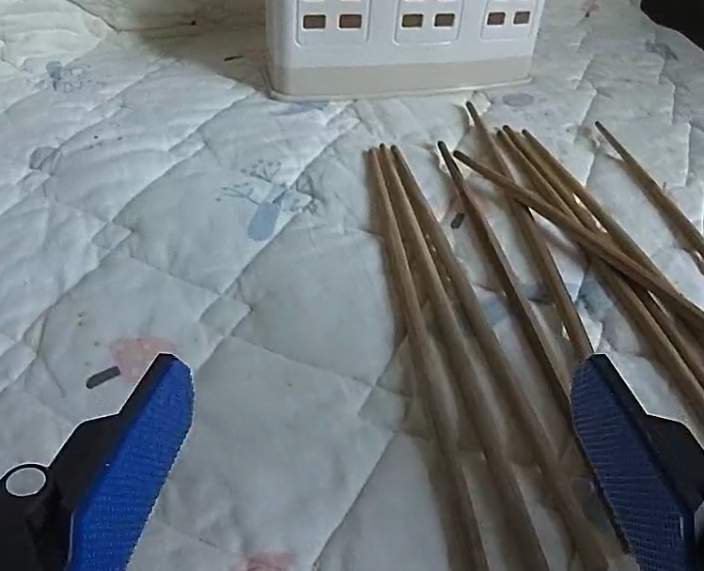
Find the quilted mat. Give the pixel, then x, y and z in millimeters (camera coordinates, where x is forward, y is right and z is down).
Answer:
(22,204), at (270, -176, -38)

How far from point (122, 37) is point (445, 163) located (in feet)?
0.93

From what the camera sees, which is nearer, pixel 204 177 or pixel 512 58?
pixel 204 177

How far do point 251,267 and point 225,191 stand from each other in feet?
0.18

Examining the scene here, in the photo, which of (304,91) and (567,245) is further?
(304,91)

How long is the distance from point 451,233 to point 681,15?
56.0 cm

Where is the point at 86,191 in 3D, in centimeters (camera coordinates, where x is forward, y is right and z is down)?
(28.1, -14.1, -4.6)

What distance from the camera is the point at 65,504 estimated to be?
74 millimetres

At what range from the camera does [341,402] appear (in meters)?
0.21

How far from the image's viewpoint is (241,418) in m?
0.20

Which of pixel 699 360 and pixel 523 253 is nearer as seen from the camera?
pixel 699 360

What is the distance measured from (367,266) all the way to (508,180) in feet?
0.32

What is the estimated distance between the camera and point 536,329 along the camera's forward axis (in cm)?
23.1

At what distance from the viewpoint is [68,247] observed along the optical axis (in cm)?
25.3

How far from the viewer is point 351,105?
354mm

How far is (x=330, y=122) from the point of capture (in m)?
0.34

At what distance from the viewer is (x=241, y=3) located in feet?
1.38

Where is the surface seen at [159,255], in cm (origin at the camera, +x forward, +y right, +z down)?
(25.3, -8.7, -1.2)
